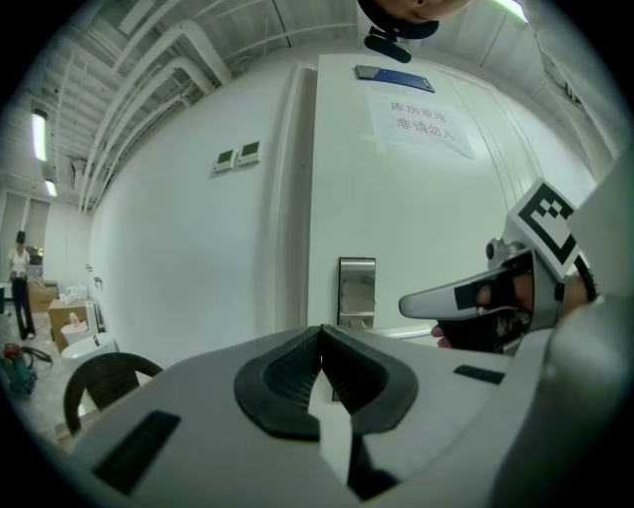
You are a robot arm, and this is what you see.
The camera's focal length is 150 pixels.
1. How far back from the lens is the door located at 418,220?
0.277 m
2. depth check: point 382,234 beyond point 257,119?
Nope
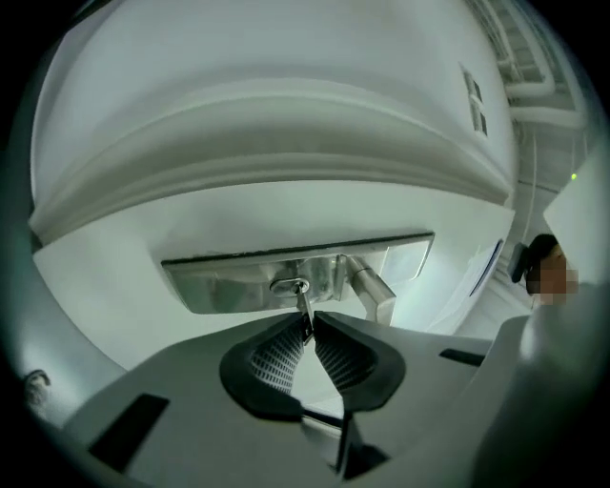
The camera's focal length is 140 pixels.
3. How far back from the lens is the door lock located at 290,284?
0.138 m
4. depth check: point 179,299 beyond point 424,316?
Nope
